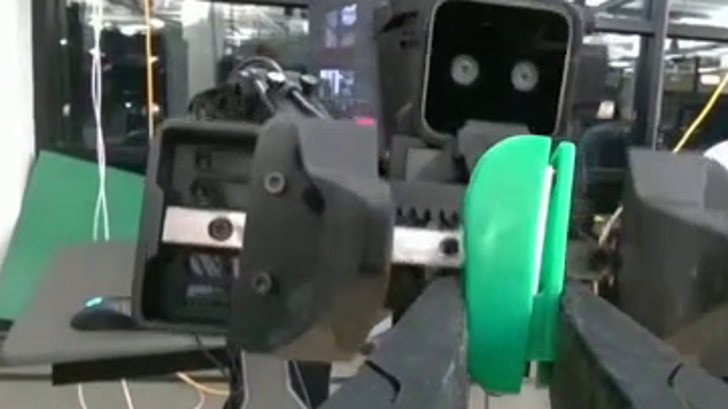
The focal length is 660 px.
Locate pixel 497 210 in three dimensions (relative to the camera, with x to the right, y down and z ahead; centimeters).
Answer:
(2.0, 0.1, 9.4)

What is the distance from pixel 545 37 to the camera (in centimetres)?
18.9

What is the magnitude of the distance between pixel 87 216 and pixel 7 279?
1.657 feet

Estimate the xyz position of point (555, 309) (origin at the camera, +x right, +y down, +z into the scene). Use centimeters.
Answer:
(2.8, 1.5, 9.2)

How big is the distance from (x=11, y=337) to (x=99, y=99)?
295.7cm

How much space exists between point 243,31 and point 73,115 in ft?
3.329

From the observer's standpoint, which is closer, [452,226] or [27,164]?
[452,226]

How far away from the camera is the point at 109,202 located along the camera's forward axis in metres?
3.517

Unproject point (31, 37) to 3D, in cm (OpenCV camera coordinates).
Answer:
(-169.9, -86.8, 357.9)

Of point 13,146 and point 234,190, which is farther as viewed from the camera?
point 13,146

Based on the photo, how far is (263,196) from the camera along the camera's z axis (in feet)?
0.529

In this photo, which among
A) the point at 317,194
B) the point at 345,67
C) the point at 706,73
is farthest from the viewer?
the point at 706,73

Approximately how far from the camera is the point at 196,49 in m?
3.678

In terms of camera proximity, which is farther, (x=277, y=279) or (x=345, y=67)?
(x=345, y=67)

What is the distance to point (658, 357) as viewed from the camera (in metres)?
0.072

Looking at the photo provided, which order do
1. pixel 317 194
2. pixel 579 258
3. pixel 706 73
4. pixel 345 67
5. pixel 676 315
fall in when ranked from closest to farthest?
pixel 676 315 < pixel 317 194 < pixel 579 258 < pixel 345 67 < pixel 706 73

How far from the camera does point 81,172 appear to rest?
3573 mm

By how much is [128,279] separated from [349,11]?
669mm

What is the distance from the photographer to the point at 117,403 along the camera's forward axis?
2.811m

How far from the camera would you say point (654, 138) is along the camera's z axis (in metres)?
3.550

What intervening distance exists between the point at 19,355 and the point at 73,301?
8.50 inches

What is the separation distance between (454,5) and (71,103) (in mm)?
3893

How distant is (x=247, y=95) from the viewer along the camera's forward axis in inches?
18.21
